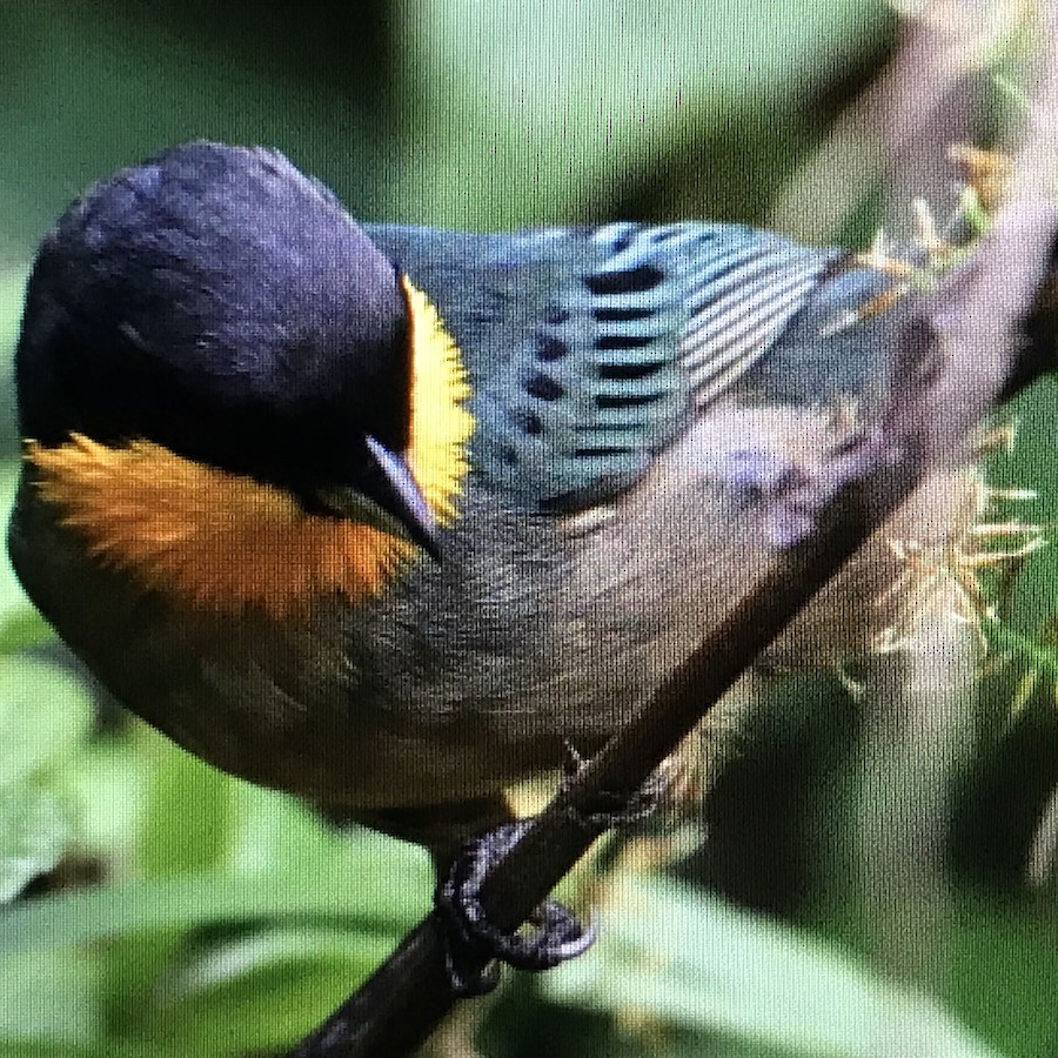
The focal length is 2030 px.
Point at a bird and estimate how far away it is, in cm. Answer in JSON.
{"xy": [416, 473], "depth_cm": 15.9}
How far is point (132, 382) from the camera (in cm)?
15.2
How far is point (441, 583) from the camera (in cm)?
16.2
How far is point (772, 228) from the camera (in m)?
0.164
